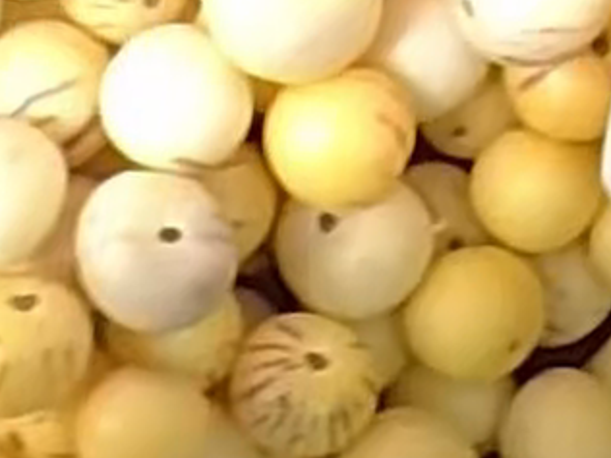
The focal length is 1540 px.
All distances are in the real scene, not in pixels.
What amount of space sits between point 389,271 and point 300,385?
49 mm

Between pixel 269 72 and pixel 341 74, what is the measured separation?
0.025 metres

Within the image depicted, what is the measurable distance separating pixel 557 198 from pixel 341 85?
0.312 ft

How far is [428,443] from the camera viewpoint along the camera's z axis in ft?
1.731

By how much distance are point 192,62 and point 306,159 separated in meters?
0.047

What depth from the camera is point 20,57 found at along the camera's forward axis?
19.32 inches

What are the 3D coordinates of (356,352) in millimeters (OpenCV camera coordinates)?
(17, 40, 511)

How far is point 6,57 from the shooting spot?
492 millimetres

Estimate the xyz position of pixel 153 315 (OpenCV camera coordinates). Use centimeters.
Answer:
(-4.6, 2.6, 47.4)

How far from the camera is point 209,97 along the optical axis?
48.4cm

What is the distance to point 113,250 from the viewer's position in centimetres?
47.0

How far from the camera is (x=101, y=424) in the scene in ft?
1.570

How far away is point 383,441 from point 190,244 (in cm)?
10.8

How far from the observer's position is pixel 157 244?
1.543 ft

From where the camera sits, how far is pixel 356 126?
1.591ft

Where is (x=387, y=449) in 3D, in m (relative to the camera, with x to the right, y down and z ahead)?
(0.028, 0.074, 0.529)

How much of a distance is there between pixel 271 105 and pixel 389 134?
0.040 metres

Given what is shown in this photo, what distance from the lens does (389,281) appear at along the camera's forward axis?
1.703 ft
